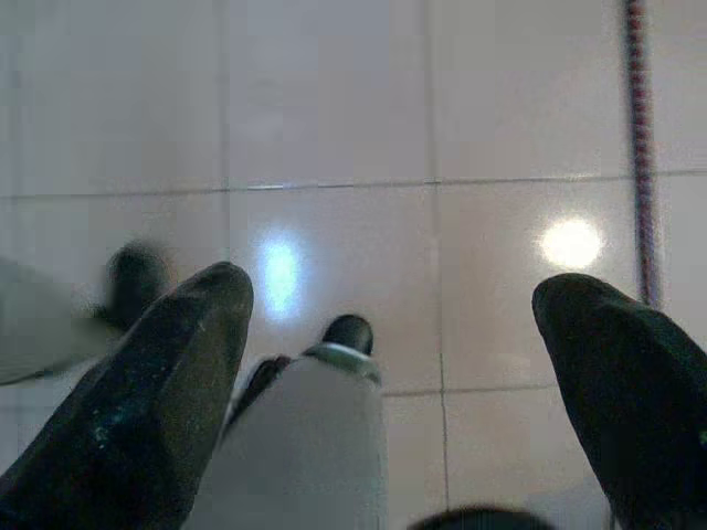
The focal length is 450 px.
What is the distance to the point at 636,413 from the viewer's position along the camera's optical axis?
0.072 metres

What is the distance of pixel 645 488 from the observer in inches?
2.66

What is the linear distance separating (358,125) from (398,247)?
184mm

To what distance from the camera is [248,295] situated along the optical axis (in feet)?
0.325

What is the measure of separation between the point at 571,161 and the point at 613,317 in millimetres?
645

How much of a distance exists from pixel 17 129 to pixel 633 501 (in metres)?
0.766

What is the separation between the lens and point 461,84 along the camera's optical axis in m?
0.637

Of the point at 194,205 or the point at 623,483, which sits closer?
the point at 623,483

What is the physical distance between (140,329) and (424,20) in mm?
686

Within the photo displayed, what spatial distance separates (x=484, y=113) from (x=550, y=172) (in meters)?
0.128

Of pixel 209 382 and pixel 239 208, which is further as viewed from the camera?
pixel 239 208

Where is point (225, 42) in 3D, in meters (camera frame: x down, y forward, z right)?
(-0.308, 0.624, -0.182)

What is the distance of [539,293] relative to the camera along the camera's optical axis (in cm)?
11.1

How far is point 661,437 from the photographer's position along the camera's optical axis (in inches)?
2.66

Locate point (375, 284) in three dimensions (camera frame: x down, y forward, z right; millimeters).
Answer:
(35, 624, 29)

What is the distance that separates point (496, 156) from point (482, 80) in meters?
0.113

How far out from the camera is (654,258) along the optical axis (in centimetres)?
62.5

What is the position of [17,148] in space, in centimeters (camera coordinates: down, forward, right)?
(-15.1, 59.9, -46.0)

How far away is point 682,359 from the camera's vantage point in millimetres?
63

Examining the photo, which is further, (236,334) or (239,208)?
(239,208)

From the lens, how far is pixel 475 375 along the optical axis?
631mm
